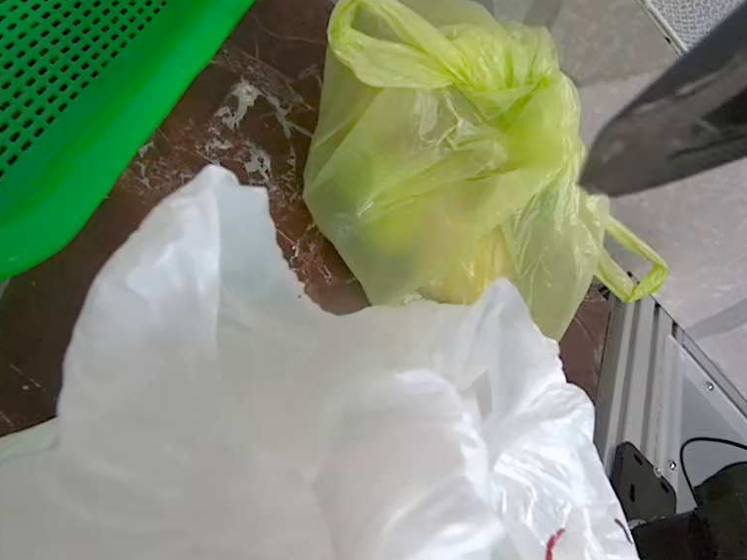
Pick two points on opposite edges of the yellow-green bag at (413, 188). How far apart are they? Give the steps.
True size ~ 17.6 cm
Edge pixels: (324, 233), (578, 105)
Size in the image = sqrt((578 - 324)**2 + (233 - 105)**2) = 284 px
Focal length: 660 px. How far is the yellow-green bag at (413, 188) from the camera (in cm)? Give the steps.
Depth = focal length * true size / size in the image = 660 * 17.6 / 284 = 40.9 cm
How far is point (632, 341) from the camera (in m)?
0.66
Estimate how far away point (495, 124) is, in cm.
41.7
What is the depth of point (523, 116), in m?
0.41
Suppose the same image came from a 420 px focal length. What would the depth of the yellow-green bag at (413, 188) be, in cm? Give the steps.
Depth = focal length * true size / size in the image = 420 * 17.6 / 284 = 26.0 cm
